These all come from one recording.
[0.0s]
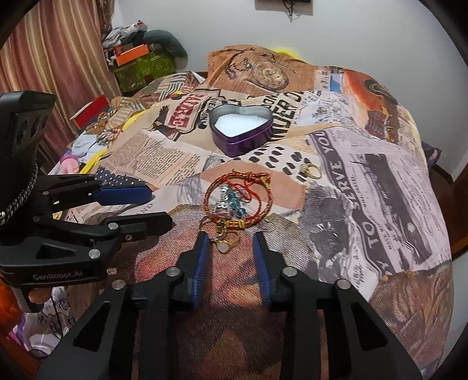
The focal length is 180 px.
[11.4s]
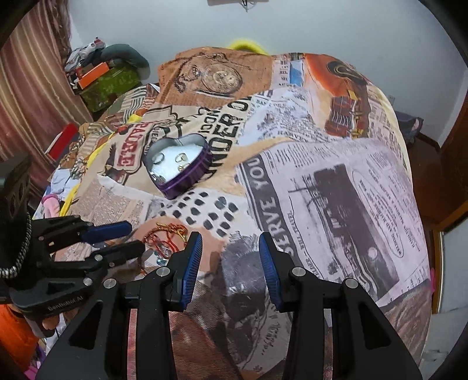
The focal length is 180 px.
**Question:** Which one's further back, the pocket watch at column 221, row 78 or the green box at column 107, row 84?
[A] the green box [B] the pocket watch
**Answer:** A

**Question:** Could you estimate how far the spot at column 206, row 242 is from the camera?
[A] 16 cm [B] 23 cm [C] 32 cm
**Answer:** A

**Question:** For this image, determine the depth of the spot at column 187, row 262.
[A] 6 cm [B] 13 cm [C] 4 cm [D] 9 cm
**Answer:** D

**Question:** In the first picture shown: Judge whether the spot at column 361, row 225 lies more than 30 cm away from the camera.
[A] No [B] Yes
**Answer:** A

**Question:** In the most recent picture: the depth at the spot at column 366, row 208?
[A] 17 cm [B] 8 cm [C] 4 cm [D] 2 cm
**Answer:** A

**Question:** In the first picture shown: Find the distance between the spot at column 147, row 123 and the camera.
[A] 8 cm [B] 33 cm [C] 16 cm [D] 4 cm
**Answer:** B

